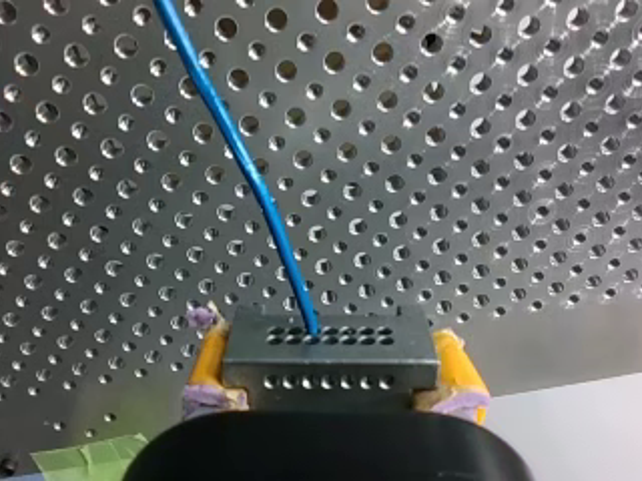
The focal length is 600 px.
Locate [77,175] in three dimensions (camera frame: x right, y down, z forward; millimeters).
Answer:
(-107, -29, 269)

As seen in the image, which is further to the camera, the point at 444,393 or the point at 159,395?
the point at 159,395

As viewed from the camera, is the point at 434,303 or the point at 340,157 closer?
the point at 340,157

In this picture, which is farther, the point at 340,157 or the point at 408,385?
the point at 340,157

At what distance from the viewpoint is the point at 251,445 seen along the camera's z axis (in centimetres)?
8.3

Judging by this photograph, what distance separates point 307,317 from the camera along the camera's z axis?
0.129 m

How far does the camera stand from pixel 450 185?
286 mm

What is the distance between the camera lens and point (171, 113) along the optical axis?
0.260 metres

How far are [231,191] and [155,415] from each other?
15.7 cm

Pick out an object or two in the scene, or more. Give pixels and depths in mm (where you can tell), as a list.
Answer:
- connector (328, 351): 124 mm
- blue cable (251, 171)

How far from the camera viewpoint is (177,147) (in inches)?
10.44

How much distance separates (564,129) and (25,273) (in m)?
0.262

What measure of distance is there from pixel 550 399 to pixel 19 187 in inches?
12.57

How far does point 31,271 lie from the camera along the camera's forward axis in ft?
0.963

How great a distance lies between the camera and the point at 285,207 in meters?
0.285

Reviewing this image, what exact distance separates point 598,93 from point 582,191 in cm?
4.9

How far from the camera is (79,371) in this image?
1.094ft

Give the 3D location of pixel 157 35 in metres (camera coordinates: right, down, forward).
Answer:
(-0.064, -0.080, 0.240)
